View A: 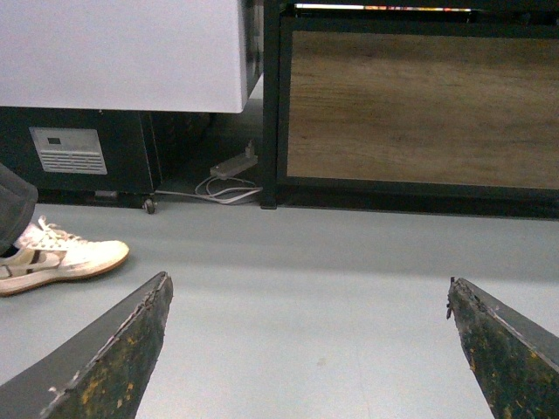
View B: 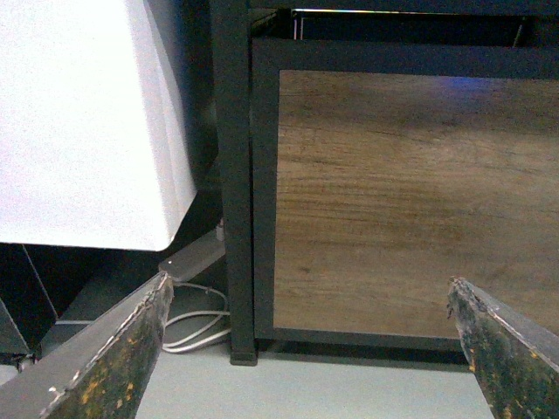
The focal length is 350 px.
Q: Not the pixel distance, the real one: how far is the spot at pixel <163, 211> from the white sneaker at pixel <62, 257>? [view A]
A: 33.1 centimeters
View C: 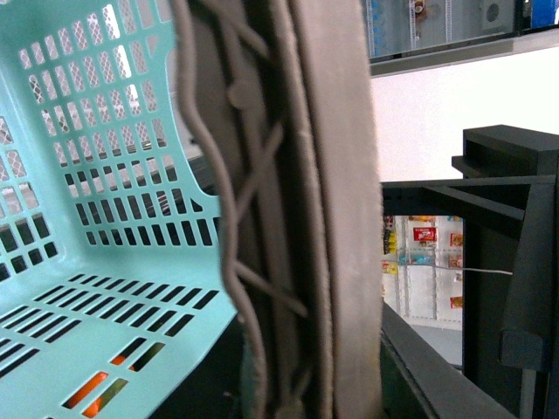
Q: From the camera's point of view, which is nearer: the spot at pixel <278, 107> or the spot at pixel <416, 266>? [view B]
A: The spot at pixel <278, 107>
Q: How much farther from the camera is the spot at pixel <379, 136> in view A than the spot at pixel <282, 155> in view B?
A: 57.3 centimeters
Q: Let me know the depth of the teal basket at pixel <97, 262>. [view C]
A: 32.5 centimeters
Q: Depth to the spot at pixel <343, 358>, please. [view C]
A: 6.7 centimeters
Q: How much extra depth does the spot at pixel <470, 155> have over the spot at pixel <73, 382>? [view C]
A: 82.2 centimeters
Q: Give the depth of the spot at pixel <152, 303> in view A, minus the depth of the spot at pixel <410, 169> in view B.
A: -30.3 centimeters
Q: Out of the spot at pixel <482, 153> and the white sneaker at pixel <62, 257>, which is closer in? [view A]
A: The white sneaker at pixel <62, 257>
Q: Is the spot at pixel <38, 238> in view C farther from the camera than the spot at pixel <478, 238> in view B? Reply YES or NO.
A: NO
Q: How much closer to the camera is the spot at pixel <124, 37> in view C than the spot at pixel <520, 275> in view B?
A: 23.0 centimeters
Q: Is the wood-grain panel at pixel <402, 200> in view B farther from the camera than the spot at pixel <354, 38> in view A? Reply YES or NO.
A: NO
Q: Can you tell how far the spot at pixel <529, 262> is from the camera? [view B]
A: 44.9 centimeters
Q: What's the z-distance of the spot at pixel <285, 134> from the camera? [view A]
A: 98.3 centimeters
